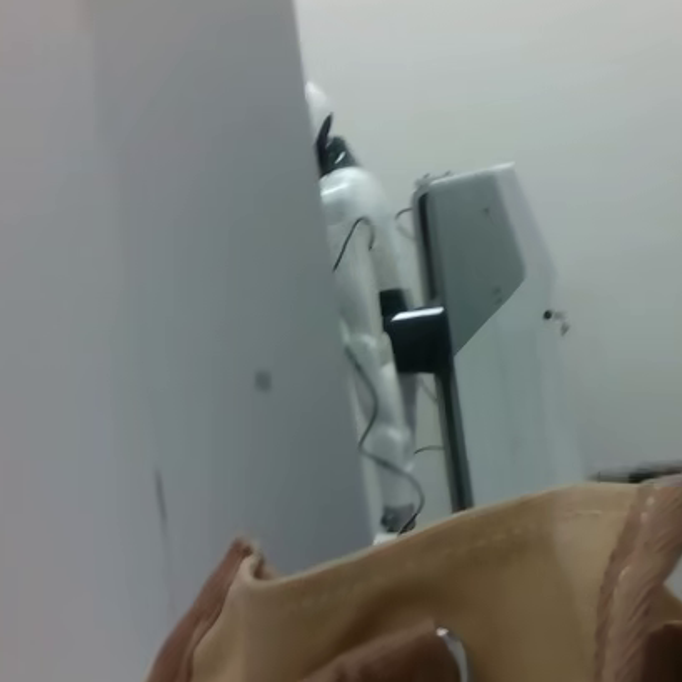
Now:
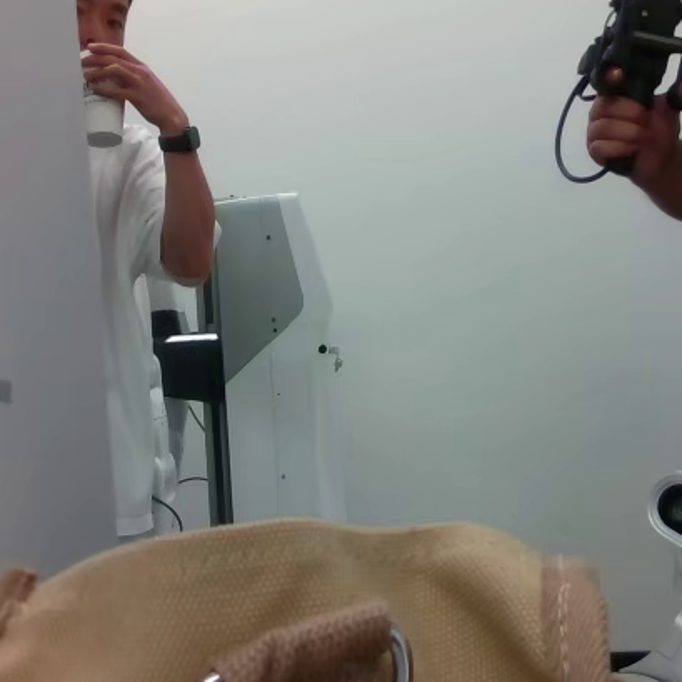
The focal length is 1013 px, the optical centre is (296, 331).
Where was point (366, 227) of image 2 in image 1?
[585, 187]
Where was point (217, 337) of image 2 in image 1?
[443, 310]
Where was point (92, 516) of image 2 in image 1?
[344, 484]
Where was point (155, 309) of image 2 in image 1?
[382, 289]
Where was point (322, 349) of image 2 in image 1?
[547, 315]
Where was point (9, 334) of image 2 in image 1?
[263, 330]
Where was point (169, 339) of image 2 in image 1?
[396, 316]
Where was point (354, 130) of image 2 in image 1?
[566, 92]
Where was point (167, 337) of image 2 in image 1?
[395, 315]
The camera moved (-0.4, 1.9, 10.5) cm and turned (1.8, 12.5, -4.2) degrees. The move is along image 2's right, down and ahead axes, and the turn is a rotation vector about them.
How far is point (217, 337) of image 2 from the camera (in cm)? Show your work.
In image 1: (443, 310)
Lens distortion: small
Corrected for the turn = (443, 310) rotated by (-1.8, -12.5, 4.2) degrees = (221, 345)
Shift in y = 345 - 337 = 8 px, too small to triangulate
Estimated depth ≈ 205.8 cm
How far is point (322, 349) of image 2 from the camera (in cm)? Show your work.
In image 1: (547, 315)
Lens distortion: small
Corrected for the turn = (547, 315) rotated by (-1.8, -12.5, 4.2) degrees = (321, 357)
Shift in y = 357 - 349 = 8 px, too small to triangulate
Estimated depth ≈ 206.0 cm
